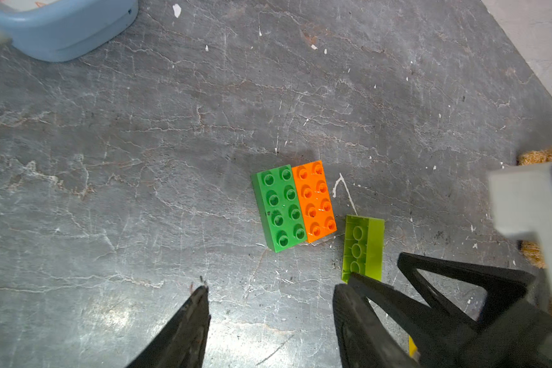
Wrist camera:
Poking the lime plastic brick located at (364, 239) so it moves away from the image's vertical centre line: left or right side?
Left
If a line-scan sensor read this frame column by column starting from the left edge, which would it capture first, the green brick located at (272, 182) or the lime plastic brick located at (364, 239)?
The green brick
